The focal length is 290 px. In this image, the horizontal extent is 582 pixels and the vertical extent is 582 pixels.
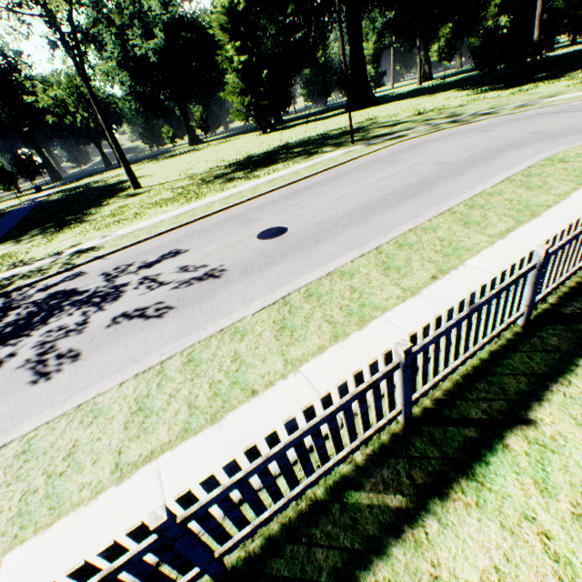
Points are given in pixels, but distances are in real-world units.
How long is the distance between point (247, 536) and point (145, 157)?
89553 mm

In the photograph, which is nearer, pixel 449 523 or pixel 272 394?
pixel 449 523

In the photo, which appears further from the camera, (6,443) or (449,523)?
(6,443)

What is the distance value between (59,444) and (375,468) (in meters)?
4.60

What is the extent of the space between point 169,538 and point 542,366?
456cm

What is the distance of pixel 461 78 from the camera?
5031 centimetres

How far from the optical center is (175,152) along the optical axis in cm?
6531

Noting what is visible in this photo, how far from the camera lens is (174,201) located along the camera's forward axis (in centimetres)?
1820

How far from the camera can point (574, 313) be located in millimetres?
4352

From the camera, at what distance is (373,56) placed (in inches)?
2753

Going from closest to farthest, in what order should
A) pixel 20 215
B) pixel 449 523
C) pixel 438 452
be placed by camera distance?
1. pixel 449 523
2. pixel 438 452
3. pixel 20 215

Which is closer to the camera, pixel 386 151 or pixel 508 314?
pixel 508 314

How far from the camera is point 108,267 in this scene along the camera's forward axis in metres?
10.9

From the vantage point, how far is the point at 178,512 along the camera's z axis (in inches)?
127

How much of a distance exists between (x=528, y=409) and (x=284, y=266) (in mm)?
5627

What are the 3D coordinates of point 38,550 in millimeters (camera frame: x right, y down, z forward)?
(-2813, 2894, 3244)

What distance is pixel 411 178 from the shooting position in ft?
37.3

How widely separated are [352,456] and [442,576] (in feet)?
3.88

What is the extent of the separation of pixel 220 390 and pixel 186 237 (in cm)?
864

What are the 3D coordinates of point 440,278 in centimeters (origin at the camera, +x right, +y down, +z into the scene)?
(289, -24, 562)

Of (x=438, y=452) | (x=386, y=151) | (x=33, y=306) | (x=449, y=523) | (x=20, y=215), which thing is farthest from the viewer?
(x=20, y=215)

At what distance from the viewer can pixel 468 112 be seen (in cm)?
2022

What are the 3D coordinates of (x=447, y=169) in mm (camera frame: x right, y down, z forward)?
(6077, -4703, 11273)
